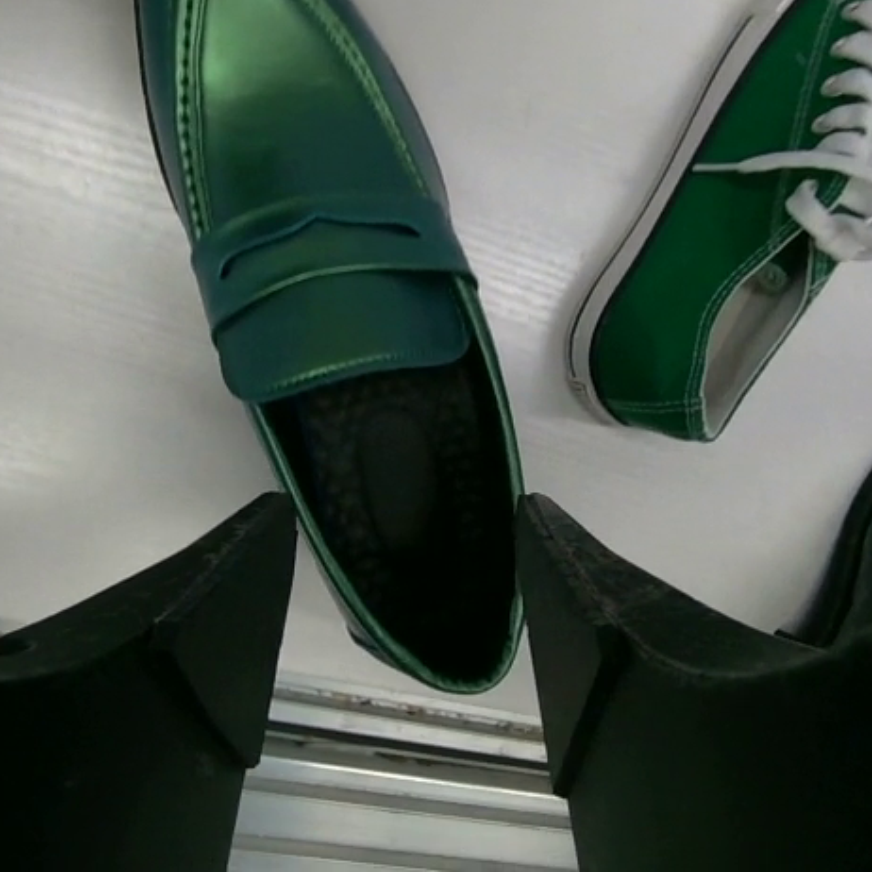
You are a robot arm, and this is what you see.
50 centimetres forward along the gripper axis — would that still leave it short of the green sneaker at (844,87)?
no
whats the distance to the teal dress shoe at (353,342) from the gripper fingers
8.4 centimetres
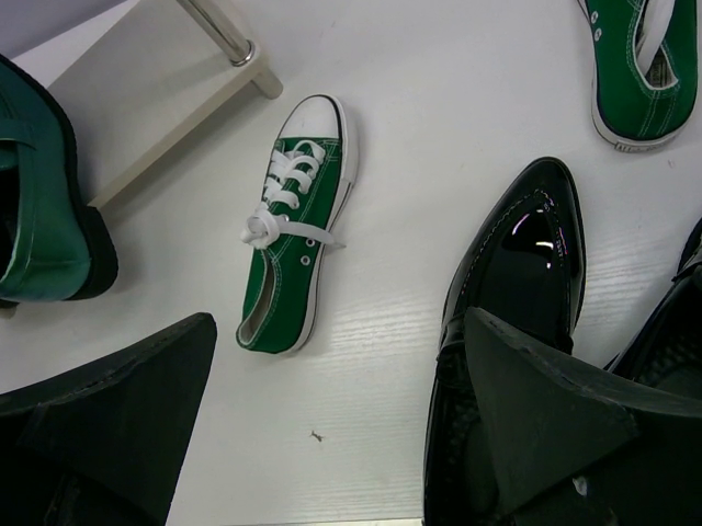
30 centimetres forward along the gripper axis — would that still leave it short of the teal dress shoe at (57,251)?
no
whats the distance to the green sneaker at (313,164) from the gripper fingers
26.0 centimetres
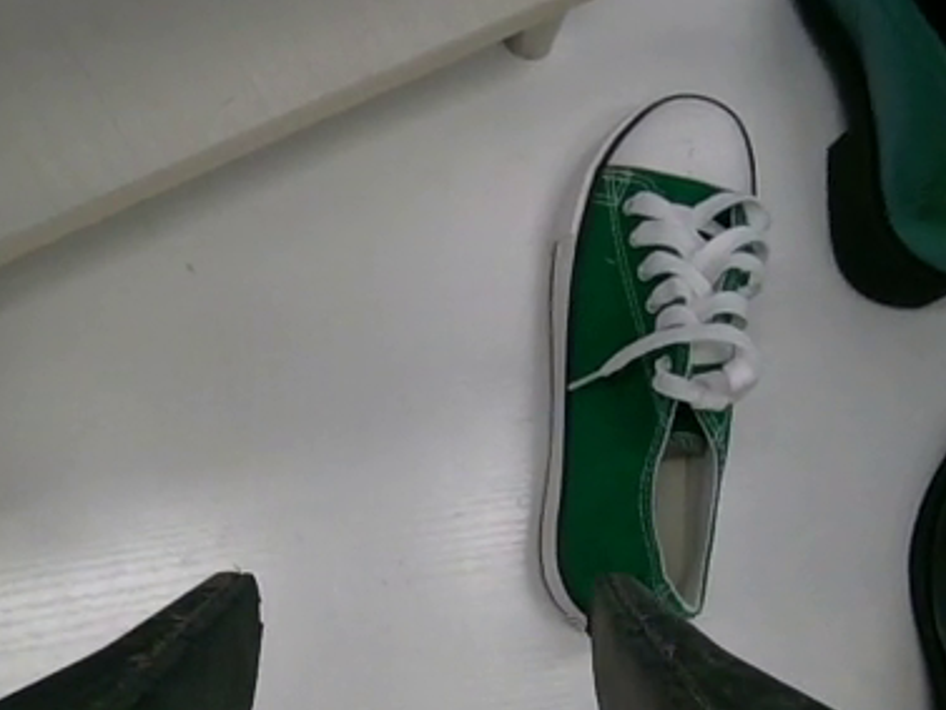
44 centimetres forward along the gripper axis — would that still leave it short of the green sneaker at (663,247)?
no
